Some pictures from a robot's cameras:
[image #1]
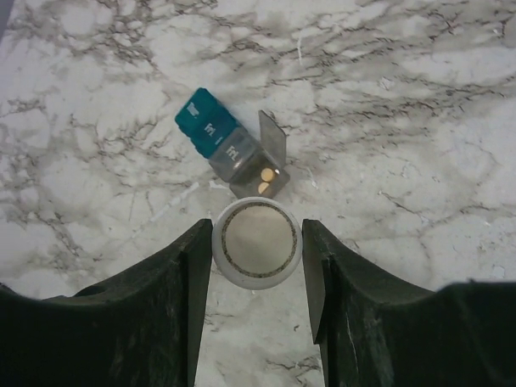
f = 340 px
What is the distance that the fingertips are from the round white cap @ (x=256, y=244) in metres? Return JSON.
{"result_m": 0.011}

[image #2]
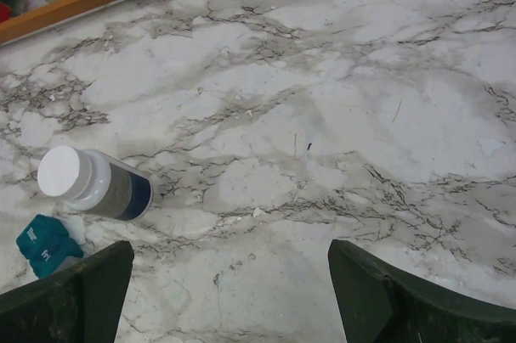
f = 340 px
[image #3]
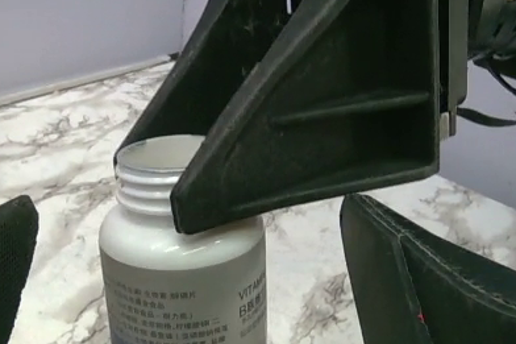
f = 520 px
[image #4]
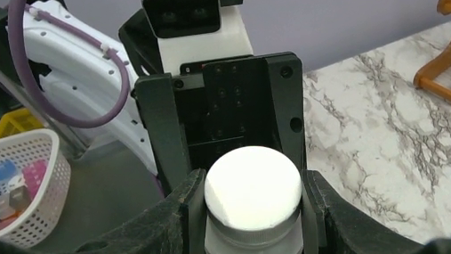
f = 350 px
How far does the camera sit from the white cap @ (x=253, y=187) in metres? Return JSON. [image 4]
{"result_m": 0.137}

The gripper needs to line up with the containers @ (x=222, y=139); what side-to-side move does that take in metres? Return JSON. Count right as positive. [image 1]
{"right_m": -0.031}

